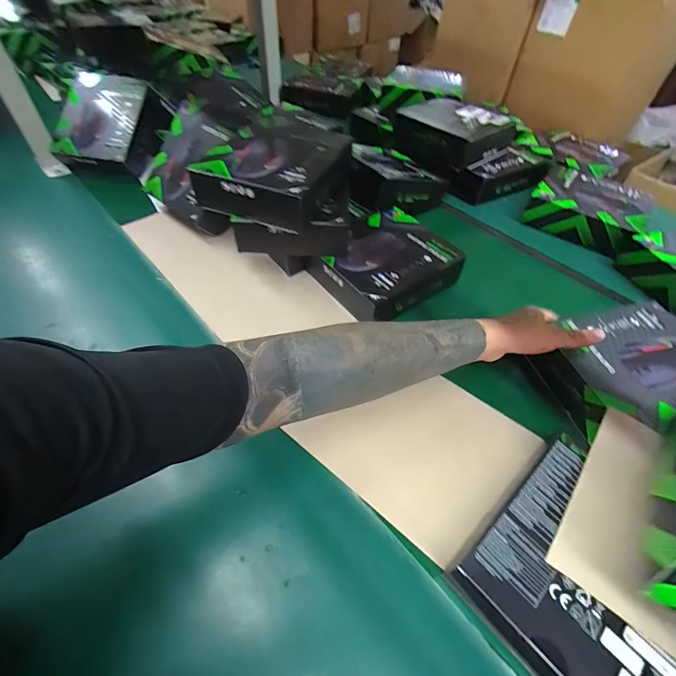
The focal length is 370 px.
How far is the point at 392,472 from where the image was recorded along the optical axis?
0.392 meters

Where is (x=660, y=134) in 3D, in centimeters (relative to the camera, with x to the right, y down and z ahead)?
(149.1, -94.2, 168.8)

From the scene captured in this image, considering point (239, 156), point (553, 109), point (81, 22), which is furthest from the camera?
point (553, 109)

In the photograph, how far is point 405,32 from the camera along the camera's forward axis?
2.132 metres

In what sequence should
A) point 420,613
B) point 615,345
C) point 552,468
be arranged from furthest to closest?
point 615,345 → point 552,468 → point 420,613

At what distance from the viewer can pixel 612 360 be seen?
1.381 ft

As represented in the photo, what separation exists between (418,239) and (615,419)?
0.339 meters

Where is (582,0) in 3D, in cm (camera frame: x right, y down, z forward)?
(73.4, -101.5, 109.8)

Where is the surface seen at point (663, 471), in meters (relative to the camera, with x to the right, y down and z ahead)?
(0.301, 0.124, 0.339)

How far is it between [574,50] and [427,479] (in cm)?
153.2

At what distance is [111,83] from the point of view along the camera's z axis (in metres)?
0.707

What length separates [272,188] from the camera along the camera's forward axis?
1.422ft

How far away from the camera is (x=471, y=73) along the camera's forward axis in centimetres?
129.8

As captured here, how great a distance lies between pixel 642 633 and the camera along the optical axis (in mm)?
267

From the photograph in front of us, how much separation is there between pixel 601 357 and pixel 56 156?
0.959m

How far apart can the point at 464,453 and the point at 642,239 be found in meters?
0.451

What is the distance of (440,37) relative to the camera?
1.287 meters

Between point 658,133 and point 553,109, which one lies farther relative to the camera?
point 658,133

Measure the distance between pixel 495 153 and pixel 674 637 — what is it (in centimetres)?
73.7

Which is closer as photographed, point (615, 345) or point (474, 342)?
point (474, 342)

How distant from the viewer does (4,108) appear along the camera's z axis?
0.679 metres

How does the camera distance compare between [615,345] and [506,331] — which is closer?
[506,331]

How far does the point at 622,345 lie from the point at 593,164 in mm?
476
